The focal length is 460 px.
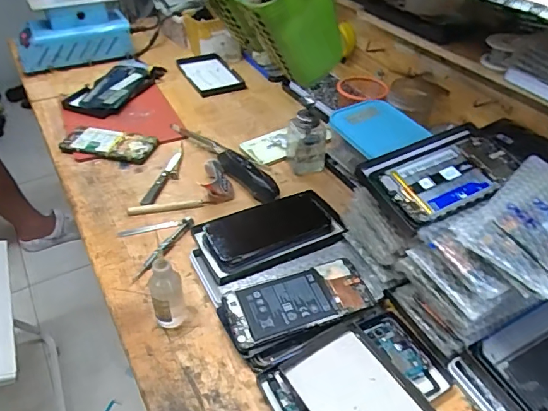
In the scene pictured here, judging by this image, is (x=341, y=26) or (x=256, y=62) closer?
(x=341, y=26)

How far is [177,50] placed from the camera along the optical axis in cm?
106.0

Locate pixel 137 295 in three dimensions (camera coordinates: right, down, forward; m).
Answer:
(-0.165, 0.109, 0.549)

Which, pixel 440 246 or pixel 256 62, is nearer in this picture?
pixel 440 246

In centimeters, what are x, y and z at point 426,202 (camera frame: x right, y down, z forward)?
(15.5, -0.3, 46.3)

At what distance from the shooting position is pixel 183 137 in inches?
32.13

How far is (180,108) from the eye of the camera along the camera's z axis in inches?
34.65

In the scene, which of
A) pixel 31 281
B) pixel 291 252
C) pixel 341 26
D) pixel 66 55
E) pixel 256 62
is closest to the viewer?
pixel 291 252

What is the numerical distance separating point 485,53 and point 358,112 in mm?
190

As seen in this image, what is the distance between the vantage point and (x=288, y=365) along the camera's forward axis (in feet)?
1.512

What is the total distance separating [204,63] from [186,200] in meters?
0.458

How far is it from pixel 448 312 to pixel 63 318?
114.9 centimetres

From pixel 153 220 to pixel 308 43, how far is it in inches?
12.81

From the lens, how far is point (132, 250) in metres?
0.602

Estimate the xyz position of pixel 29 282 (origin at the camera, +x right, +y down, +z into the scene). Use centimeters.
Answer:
(-74.3, 23.3, 138.5)

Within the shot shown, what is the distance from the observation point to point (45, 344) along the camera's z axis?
1230mm

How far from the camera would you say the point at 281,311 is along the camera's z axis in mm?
501

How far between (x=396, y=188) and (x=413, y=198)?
0.021 meters

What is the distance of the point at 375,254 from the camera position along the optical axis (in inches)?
21.60

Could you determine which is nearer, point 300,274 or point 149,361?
point 149,361

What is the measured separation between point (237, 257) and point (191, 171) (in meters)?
0.230

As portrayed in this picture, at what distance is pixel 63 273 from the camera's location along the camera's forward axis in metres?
1.397

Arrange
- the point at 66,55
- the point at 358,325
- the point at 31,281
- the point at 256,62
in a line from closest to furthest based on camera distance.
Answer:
the point at 358,325 → the point at 66,55 → the point at 256,62 → the point at 31,281
